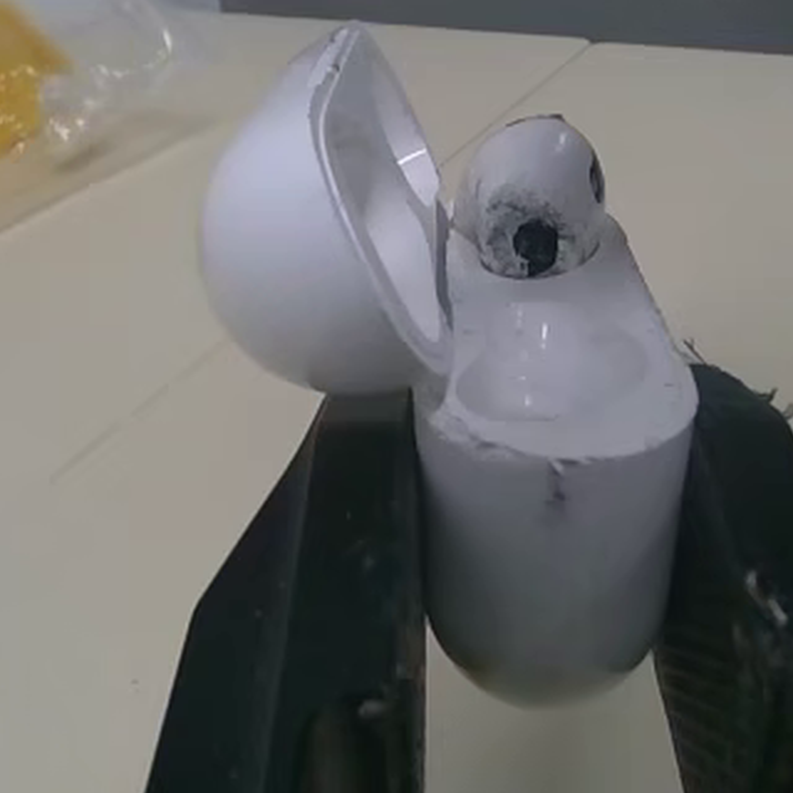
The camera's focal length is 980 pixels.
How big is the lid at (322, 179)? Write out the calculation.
True size ~ 2.6 cm
Edges: (319, 44), (328, 393)
Size in the image = sqrt((328 - 319)**2 + (393 - 44)**2) = 349 px
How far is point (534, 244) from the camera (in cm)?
7.7
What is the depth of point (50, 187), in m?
0.479
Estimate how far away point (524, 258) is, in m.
0.077
